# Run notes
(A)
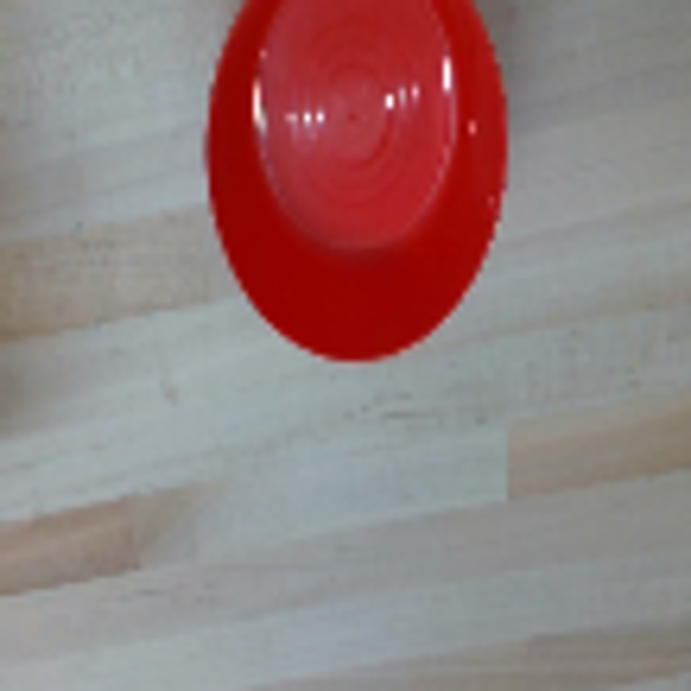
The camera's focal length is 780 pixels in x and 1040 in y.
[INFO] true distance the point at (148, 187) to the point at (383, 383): 12.9 centimeters
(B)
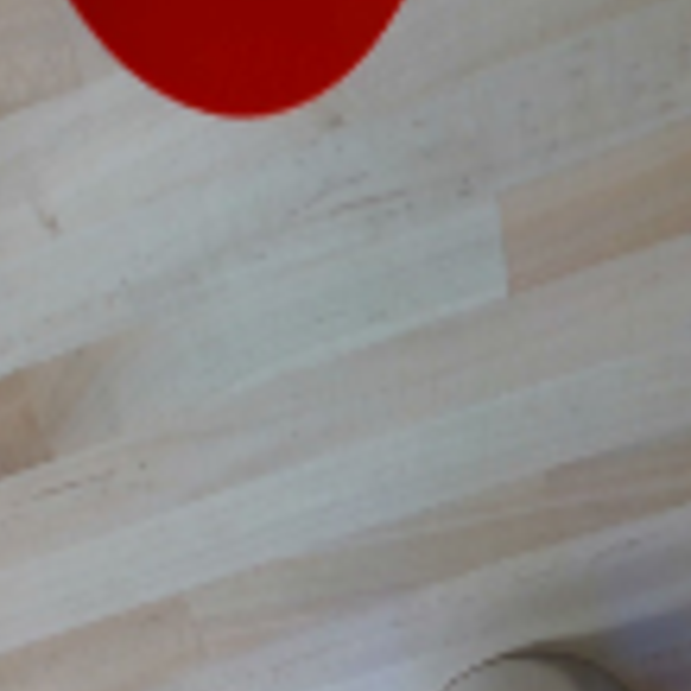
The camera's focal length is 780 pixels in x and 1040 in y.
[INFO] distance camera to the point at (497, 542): 34.9 centimeters
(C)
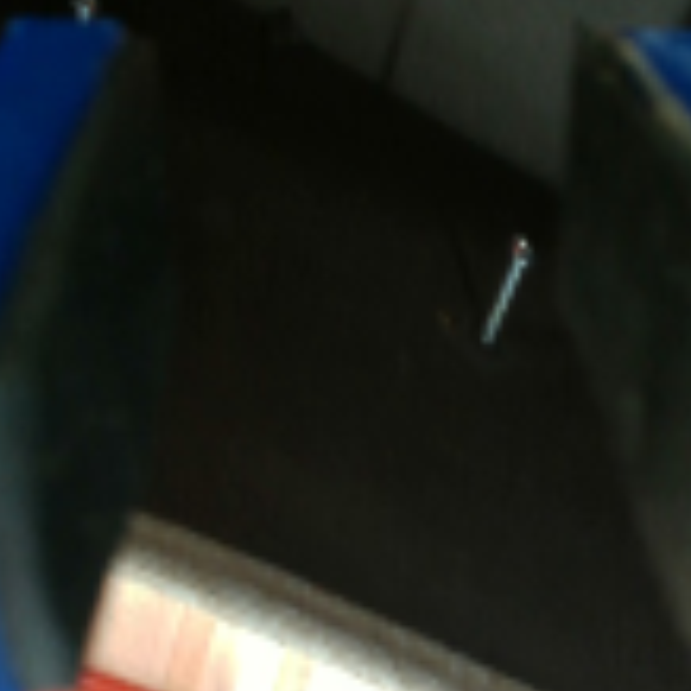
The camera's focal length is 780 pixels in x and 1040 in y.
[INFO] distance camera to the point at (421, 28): 27.8 centimeters
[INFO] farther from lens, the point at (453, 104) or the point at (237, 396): the point at (453, 104)
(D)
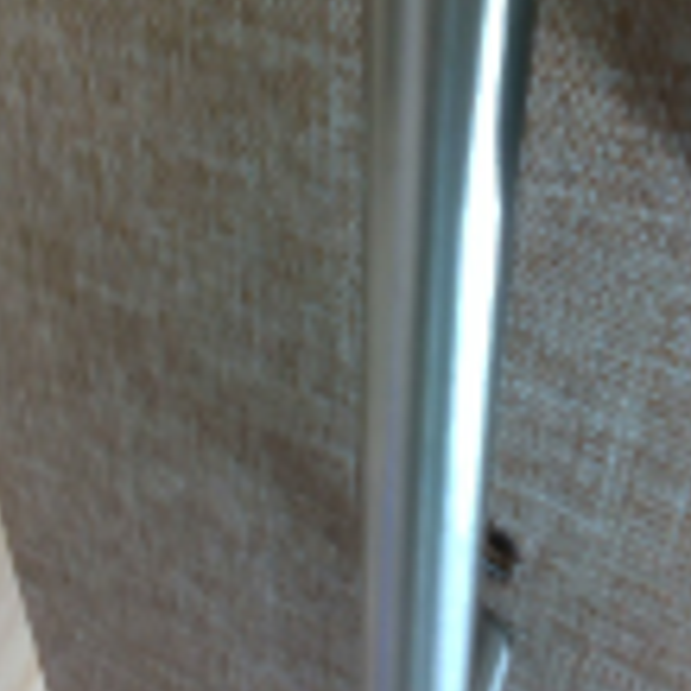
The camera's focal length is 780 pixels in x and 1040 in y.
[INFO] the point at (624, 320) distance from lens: 9.0 centimeters
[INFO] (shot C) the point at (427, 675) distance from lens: 15.1 centimeters
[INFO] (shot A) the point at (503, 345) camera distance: 37.3 centimeters
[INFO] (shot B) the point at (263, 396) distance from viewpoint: 31.6 centimeters
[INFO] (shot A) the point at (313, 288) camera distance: 34.9 centimeters
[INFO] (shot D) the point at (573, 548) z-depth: 10.7 centimeters
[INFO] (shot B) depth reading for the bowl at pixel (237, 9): 24.1 centimeters
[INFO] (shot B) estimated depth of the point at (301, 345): 30.7 centimeters
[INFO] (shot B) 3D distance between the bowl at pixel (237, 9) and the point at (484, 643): 24.6 centimeters
